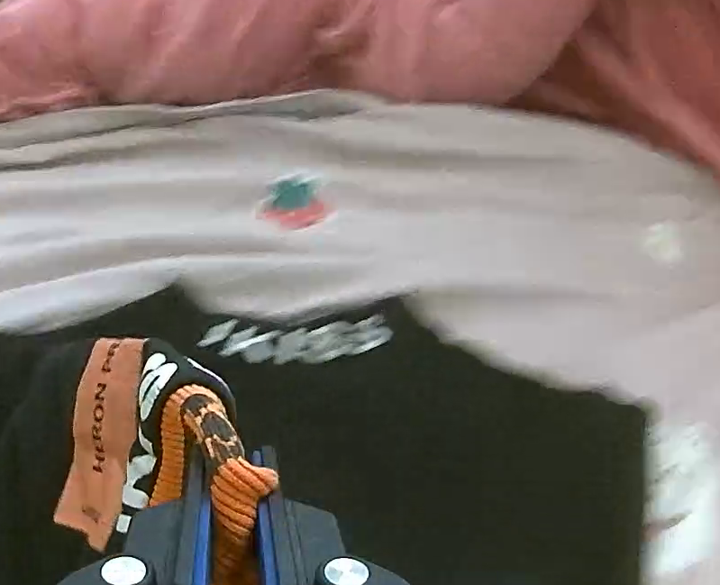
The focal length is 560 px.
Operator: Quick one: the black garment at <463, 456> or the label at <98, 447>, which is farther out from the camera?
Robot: The black garment.
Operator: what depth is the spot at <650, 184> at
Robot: About 42.6 cm.
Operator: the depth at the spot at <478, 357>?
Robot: Approximately 29.4 cm.
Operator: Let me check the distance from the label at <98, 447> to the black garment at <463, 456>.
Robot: About 16.4 cm.
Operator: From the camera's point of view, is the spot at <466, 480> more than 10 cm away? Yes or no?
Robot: yes
